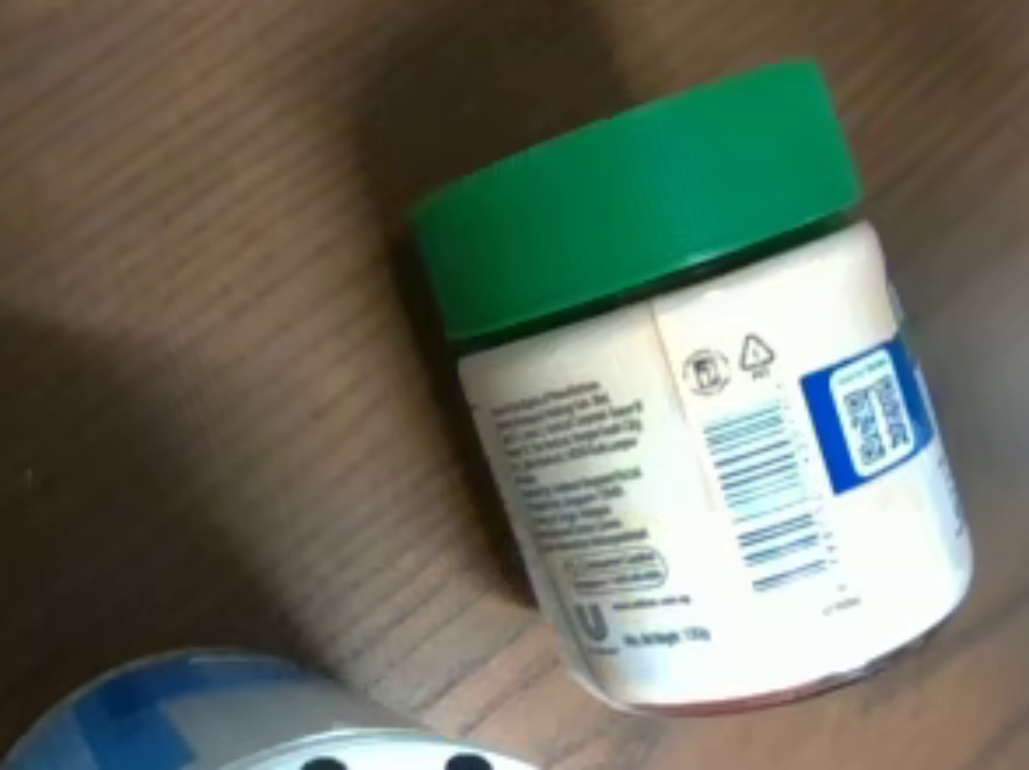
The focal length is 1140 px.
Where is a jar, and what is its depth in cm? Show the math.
Pixel: (656, 267)
Edge pixels: (607, 121), (795, 693)
Apparent span = √((795 - 607)² + (693 - 121)²) = 602 px
Physical span ≈ 8.0 cm
Distance from the camera = focal length · physical span / apparent span = 1140 · 8.0 / 602 = 15.1 cm
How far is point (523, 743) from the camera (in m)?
0.21
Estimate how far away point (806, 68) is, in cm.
15.6
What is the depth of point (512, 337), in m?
0.16
